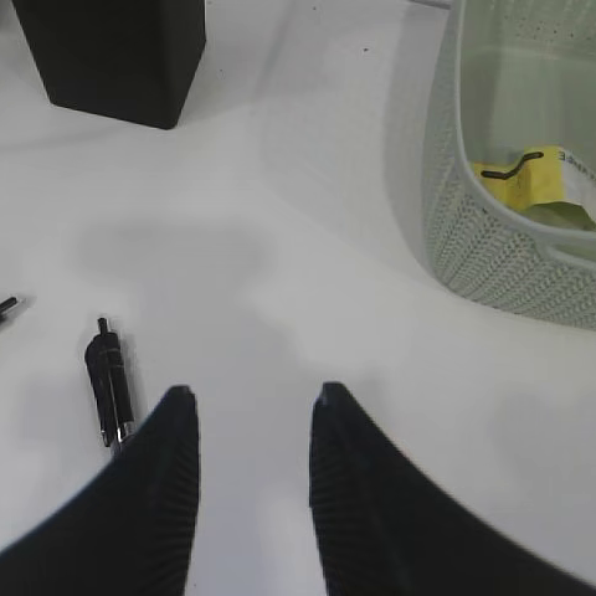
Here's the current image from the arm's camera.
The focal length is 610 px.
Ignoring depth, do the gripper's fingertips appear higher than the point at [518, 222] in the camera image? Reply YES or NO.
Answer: NO
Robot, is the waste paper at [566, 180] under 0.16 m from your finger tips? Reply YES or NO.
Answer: NO
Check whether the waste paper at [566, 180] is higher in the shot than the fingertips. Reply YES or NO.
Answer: YES
